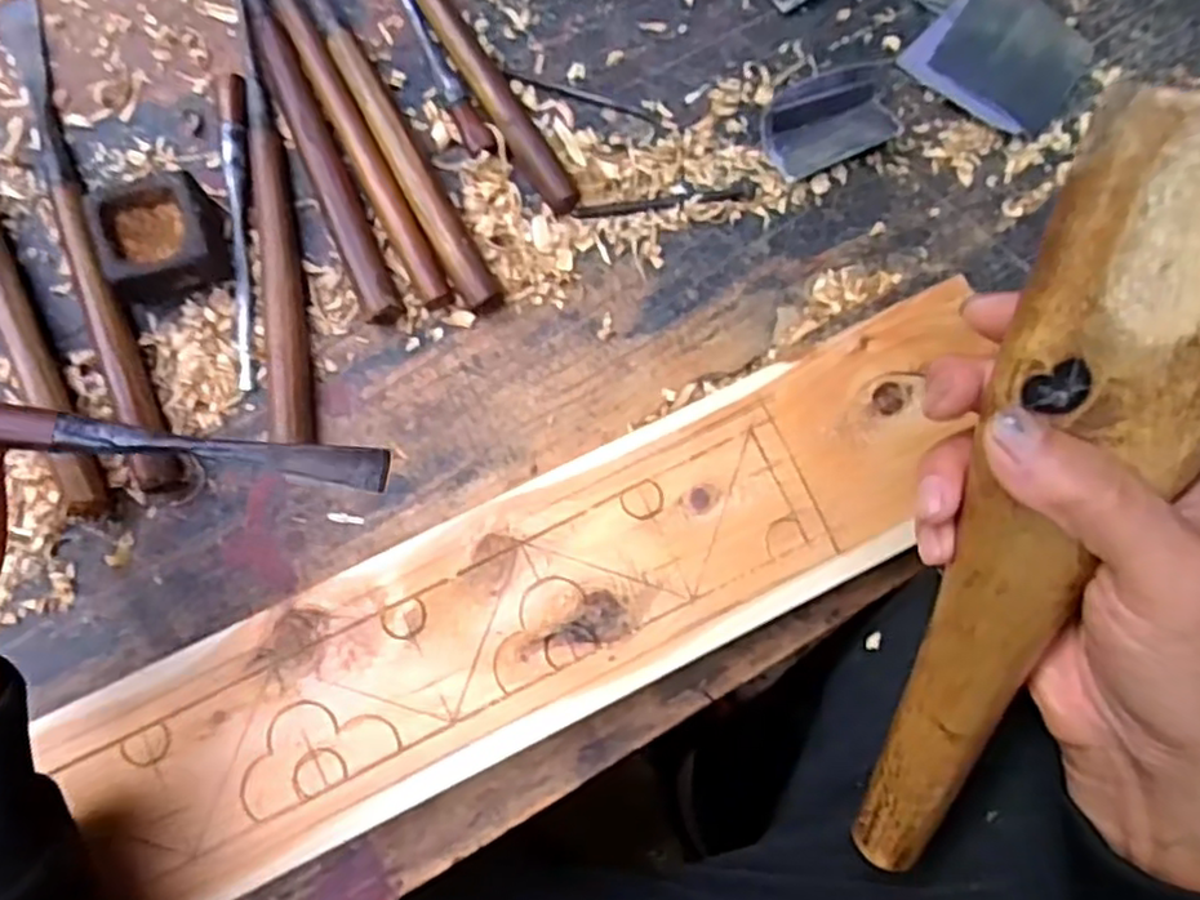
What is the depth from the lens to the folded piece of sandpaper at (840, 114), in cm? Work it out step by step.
Edges: (762, 144), (889, 89)
True size across the view ≈ 6.9 cm
Size in pixels = √((889 − 762)² + (144 − 89)²) = 138 px
Focal length ≈ 820 px
Depth = focal length × true size / size in pixels = 820 × 6.9 / 138 = 41.0 cm
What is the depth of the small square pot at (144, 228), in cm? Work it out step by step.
Edges: (98, 254), (225, 216)
True size across the view ≈ 6.1 cm
Size in pixels = √((225 − 98)² + (254 − 216)²) = 133 px
Depth = focal length × true size / size in pixels = 820 × 6.1 / 133 = 37.6 cm
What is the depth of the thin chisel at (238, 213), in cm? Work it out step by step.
Edges: (230, 74), (244, 392)
True size across the view ≈ 14.9 cm
Size in pixels = √((244 − 230)² + (392 − 74)²) = 318 px
Depth = focal length × true size / size in pixels = 820 × 14.9 / 318 = 38.4 cm
